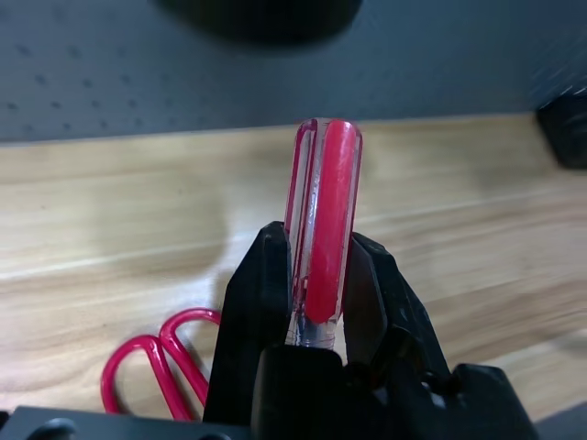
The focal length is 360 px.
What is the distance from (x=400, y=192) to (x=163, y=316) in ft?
0.734

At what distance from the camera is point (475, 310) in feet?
0.992

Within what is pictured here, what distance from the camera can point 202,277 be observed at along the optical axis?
0.869 ft

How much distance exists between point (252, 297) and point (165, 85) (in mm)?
204

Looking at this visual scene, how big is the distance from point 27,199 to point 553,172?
0.481 meters

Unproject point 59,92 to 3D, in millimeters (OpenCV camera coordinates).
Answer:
(-140, -79, 220)

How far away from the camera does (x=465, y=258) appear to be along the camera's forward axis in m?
0.318

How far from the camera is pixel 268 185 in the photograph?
0.303 m

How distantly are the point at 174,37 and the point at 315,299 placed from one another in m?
0.181

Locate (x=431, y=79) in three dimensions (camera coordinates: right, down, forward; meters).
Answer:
(0.131, -0.131, 0.331)

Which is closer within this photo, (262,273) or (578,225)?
(262,273)

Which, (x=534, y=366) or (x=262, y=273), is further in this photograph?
(x=534, y=366)

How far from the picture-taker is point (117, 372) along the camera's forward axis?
231 millimetres

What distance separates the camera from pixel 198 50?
8.79 inches

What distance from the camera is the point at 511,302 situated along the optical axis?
31.2 cm

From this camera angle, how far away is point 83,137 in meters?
0.265

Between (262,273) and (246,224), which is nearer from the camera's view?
(262,273)

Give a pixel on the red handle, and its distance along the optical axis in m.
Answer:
(323, 229), 0.105 m
